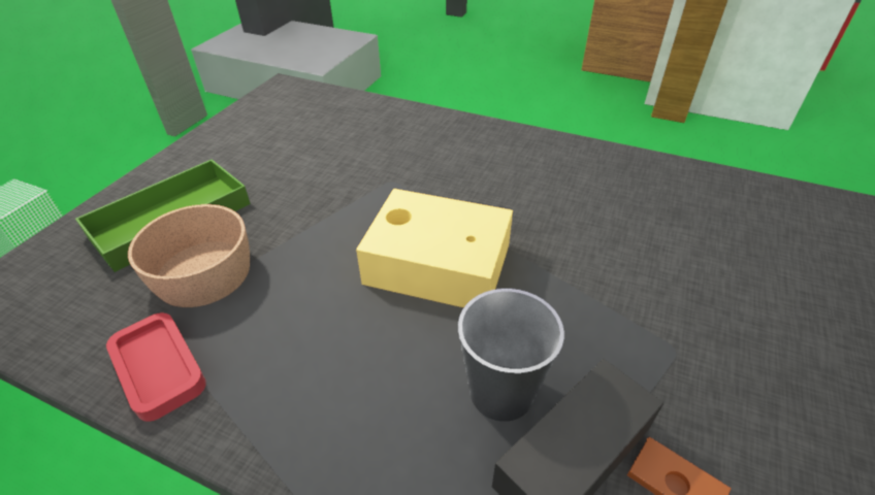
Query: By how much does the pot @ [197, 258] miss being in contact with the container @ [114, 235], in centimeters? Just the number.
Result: 2
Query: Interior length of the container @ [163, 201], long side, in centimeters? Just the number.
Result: 18
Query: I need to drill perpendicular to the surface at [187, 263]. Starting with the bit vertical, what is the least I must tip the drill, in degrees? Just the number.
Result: 0
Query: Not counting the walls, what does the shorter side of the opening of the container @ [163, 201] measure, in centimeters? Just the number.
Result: 9
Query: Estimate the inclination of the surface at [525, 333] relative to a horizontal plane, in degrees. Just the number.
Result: 82
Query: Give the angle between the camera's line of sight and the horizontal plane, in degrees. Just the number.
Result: 43
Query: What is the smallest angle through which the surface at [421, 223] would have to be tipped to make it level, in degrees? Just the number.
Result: 0
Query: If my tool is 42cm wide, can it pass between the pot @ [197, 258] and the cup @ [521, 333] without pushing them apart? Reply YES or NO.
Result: NO
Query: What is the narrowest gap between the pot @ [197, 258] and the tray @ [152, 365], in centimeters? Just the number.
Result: 2
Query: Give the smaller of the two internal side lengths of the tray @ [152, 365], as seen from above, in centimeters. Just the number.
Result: 5
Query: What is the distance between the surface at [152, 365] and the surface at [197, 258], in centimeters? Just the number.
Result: 16
